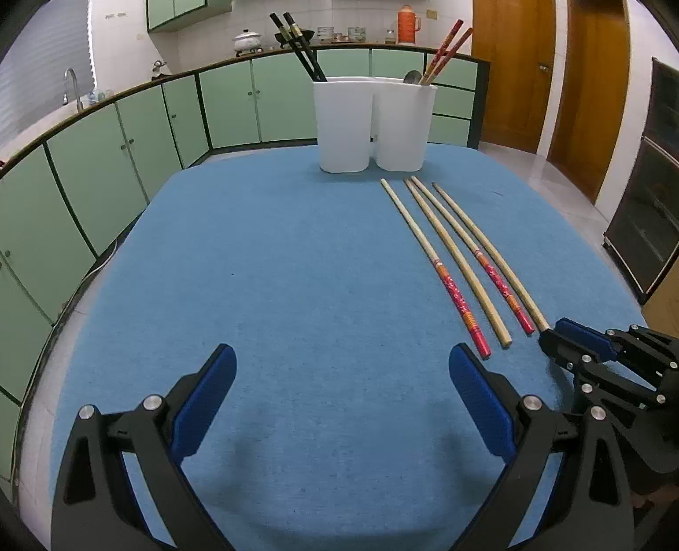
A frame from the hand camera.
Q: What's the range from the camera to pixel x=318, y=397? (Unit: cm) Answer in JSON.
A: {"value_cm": 14}
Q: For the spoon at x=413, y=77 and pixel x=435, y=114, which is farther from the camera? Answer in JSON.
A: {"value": "pixel x=435, y=114"}
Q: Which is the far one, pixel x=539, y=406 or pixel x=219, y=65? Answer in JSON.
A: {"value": "pixel x=219, y=65"}
